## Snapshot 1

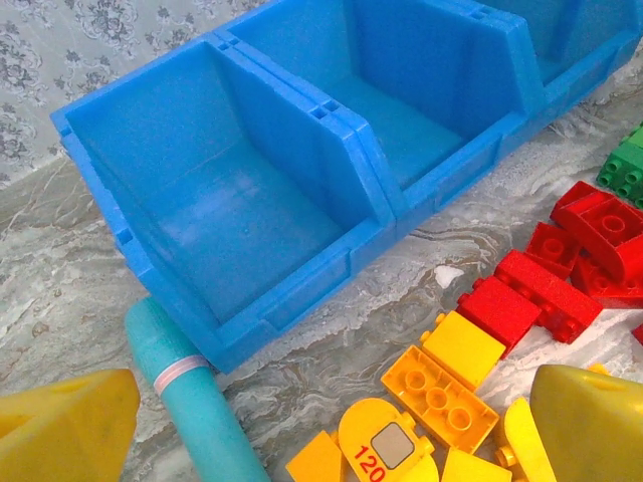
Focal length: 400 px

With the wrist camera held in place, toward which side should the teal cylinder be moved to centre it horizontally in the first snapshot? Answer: right
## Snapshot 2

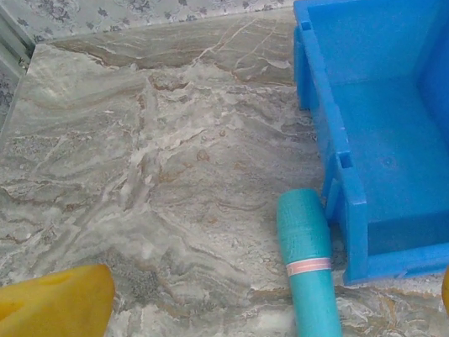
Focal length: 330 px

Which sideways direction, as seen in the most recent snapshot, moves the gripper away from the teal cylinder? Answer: left
